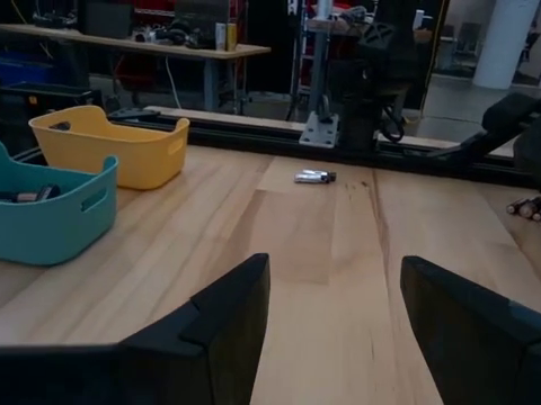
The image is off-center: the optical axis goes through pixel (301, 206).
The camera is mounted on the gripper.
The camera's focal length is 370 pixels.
From the gripper's fingertips, what is the position of the Duracell battery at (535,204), in centimeters? Axes: x right, y up, z forward.
Answer:
26.9, 2.2, 32.0
